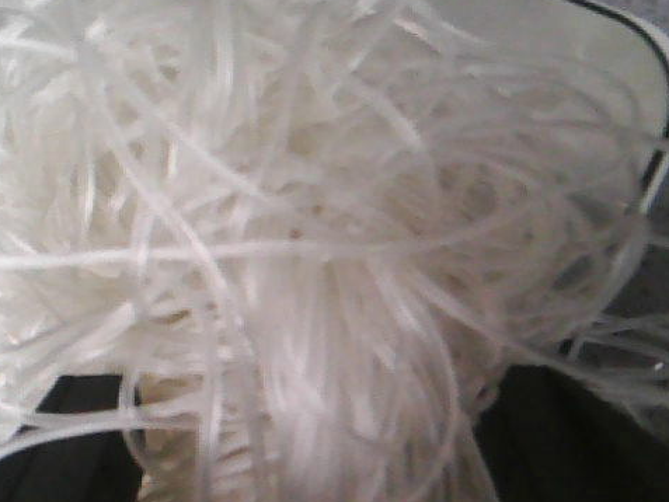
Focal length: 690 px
Guess how far the spot at pixel (516, 212) is from the lens. Tell me briefly.
Answer: Looks like 0.109 m.
From the camera's viewpoint, is the spot at pixel (309, 311) closer in than the spot at pixel (505, 10)? Reply YES or NO.
Answer: YES
Out of the spot at pixel (602, 285) and the spot at pixel (525, 289), which is closer in? Answer in a sentence.
Answer: The nearer one is the spot at pixel (525, 289).
